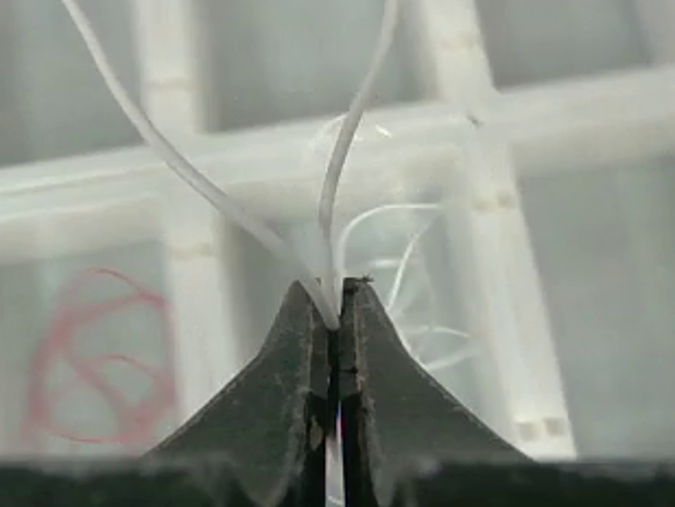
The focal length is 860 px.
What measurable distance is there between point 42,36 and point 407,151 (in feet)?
0.71

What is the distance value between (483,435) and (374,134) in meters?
0.27

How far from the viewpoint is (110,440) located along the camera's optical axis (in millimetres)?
397

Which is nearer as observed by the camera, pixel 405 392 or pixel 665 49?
pixel 405 392

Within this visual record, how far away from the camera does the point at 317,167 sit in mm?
346

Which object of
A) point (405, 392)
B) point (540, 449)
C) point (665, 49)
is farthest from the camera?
point (665, 49)

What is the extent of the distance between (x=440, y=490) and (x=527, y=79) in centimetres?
41.6

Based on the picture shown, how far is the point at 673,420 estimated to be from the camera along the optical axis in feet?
1.30

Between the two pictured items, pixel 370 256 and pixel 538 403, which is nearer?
pixel 538 403

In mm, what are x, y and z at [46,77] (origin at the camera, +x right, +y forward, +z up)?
(-149, 434, 90)

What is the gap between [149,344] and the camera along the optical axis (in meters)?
0.41

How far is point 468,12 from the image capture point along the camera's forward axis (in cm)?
35.6

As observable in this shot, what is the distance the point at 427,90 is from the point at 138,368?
0.18 meters

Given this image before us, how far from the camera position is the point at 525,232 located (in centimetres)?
33.6

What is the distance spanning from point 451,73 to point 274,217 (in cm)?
10.0

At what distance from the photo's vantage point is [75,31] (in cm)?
43.8

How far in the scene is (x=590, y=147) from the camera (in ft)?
1.23

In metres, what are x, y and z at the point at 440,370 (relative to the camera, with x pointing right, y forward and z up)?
(0.048, 0.402, -0.054)

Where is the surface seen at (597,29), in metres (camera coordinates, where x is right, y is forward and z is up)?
(0.134, 0.432, 0.116)

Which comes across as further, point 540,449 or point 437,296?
point 437,296

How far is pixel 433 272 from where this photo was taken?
41.0 centimetres

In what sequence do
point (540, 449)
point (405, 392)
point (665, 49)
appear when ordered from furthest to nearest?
point (665, 49) → point (540, 449) → point (405, 392)

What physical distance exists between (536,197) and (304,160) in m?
0.13
